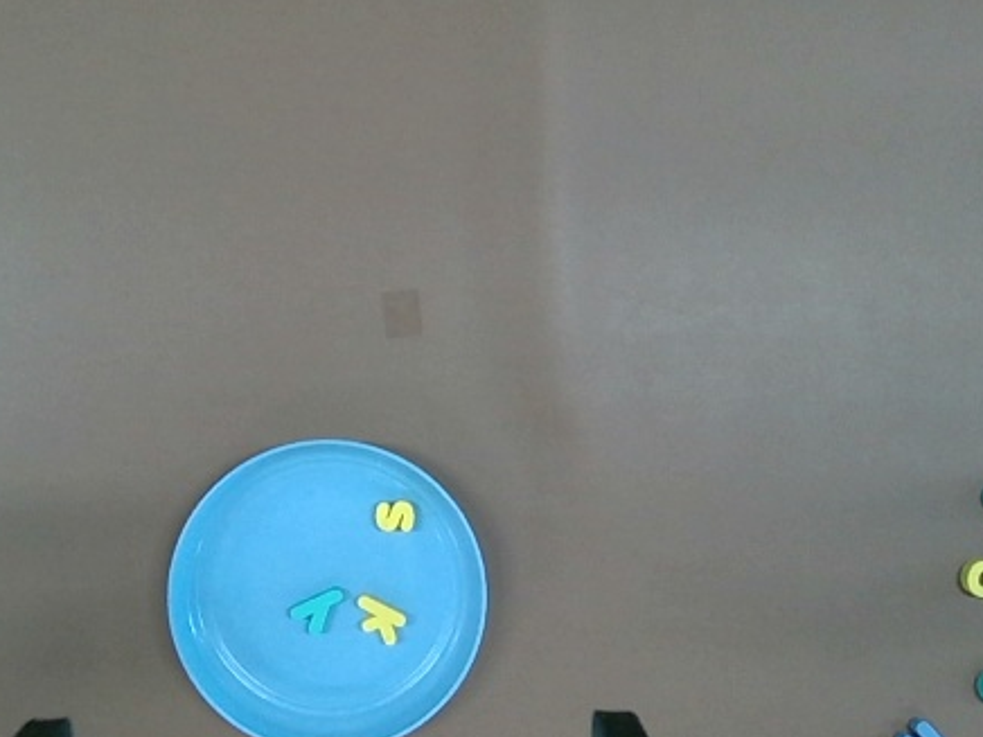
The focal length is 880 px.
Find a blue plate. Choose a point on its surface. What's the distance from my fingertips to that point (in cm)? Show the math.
Where the fingertips would meet: pixel (337, 732), depth ≈ 16.4 cm
Blue plate: pixel (262, 539), depth ≈ 56.0 cm
Forward = object depth - fingertip depth = 56.0 - 16.4 = 39.6 cm
Right of the fingertips ≈ -7.3 cm
Down from the fingertips ≈ 2.6 cm
Distance = sqrt(forward^2 + right^2 + down^2) = sqrt(39.6^2 + (-7.3)^2 + 2.6^2) = 40.4 cm
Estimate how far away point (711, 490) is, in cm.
56.9
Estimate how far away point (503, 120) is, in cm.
56.3
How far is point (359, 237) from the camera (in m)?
0.563
